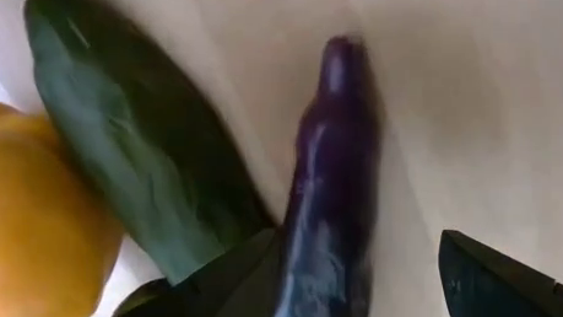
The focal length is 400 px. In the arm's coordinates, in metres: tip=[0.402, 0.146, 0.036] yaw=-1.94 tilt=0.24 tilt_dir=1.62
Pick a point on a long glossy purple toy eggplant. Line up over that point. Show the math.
Long glossy purple toy eggplant: pixel (326, 207)
Going straight down, the gripper lands at: (375, 199)
Error right in the image ≈ -0.014 m
Error up in the image ≈ 0.000 m
Image right, in the arm's axes = (cos(yaw), sin(yaw)) = (cos(-1.94), sin(-1.94)) = (-0.361, -0.933)
Image up, in the arm's axes = (-sin(yaw), cos(yaw)) = (0.933, -0.361)
Move = error right · image right + error up · image up = -0.014 · (-0.361, -0.933) + 0.000 · (0.933, -0.361) = (0.005, 0.013) m
Goal = tip + move = (0.402, 0.146) + (0.005, 0.013) = (0.407, 0.159) m
Length of the move = √(0.005² + 0.013²) = 0.014 m
Lined up already (within 0.02 m)? 0.014 < 0.02, so yes
